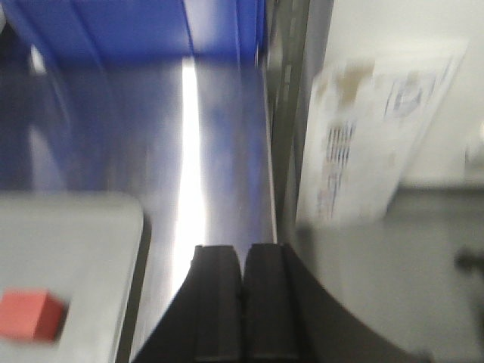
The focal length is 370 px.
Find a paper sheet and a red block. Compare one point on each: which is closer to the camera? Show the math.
Paper sheet: pixel (378, 128), depth ≈ 94.2 cm
Red block: pixel (30, 314), depth ≈ 29.0 cm
Depths: 29.0 < 94.2
Closer to the camera: red block
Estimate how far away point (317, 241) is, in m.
1.28
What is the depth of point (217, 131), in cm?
45.2
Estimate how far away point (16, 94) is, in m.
0.51
